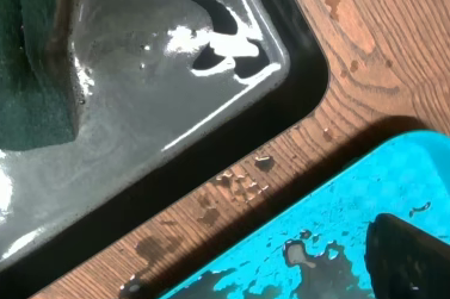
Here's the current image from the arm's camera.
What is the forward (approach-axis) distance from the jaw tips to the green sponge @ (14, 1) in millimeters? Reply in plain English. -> Still 108 millimeters.
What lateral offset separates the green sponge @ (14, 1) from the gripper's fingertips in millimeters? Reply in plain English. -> For the green sponge @ (14, 1): 75 millimeters to the left.
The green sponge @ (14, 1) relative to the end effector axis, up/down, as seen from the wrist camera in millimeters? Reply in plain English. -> About 32 millimeters up.
